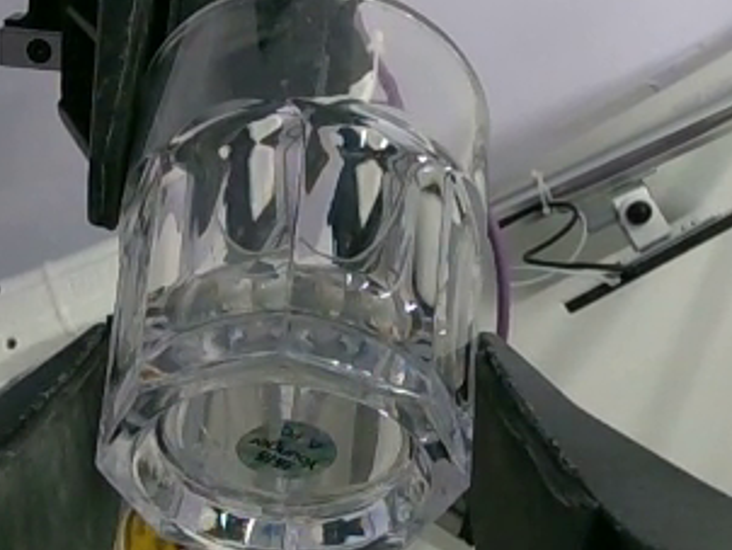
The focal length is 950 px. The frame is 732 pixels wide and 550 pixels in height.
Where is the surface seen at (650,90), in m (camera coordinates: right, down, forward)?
(0.279, -0.181, 0.931)

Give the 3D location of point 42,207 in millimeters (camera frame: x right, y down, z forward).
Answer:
(-305, -64, 882)

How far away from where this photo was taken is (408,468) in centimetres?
12.3

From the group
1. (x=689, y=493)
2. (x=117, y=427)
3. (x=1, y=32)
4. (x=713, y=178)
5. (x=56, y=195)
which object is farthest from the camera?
(x=713, y=178)

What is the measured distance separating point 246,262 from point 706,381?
1.155 metres

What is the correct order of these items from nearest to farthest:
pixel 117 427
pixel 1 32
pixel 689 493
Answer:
pixel 689 493 < pixel 117 427 < pixel 1 32

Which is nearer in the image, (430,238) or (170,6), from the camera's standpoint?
(430,238)

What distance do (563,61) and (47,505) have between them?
2.805ft

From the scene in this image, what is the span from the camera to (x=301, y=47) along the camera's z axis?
0.458 feet

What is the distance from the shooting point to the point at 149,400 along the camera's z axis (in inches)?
4.54

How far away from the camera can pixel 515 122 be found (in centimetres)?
92.4

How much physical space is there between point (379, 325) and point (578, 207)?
832 millimetres

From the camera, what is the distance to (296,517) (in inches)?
5.06

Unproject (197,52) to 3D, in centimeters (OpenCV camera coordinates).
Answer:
(-2.7, -3.5, 14.7)

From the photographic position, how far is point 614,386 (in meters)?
1.159

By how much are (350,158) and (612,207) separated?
0.827 metres

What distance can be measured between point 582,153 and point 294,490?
865mm

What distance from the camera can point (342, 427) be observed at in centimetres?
11.8

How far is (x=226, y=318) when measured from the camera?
0.371 feet

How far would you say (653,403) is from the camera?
1.185 metres

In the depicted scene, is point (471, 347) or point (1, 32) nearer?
point (471, 347)

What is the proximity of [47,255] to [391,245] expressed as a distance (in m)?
0.849
